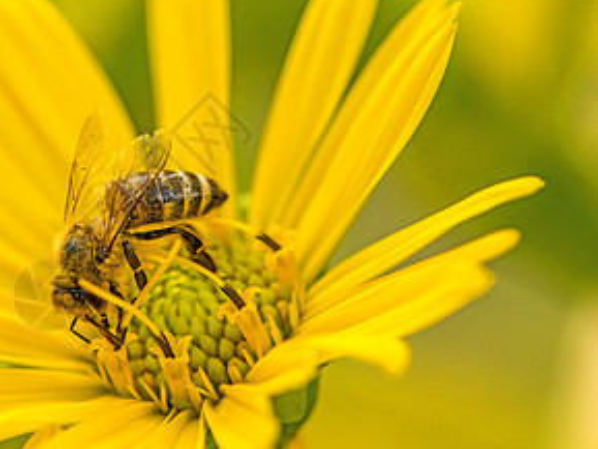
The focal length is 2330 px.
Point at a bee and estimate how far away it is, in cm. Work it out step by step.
Pixel: (123, 220)
Edge pixels: (69, 327), (168, 137)
Apparent size = √((168 − 69)² + (327 − 137)²) = 214 px
True size ≈ 1.5 cm
Distance from the camera = focal length × true size / apparent size = 2330 × 1.5 / 214 = 16.3 cm
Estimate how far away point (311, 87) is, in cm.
16.0
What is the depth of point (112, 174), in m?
0.16
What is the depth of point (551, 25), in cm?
18.0
